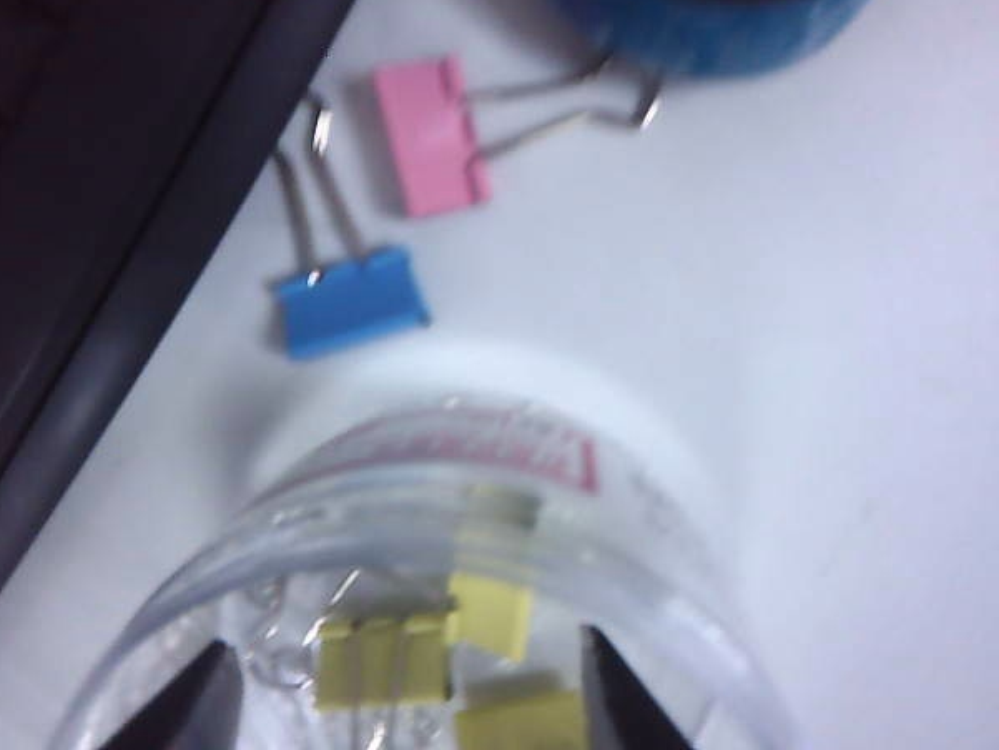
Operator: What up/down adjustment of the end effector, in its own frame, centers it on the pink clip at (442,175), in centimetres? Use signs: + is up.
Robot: 4
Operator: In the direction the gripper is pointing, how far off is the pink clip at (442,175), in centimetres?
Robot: 6
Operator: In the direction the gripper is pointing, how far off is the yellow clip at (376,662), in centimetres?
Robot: 3
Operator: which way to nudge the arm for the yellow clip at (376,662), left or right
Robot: left
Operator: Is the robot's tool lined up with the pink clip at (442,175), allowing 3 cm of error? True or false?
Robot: false
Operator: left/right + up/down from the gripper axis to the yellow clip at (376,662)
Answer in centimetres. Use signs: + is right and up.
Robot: (-1, -4)
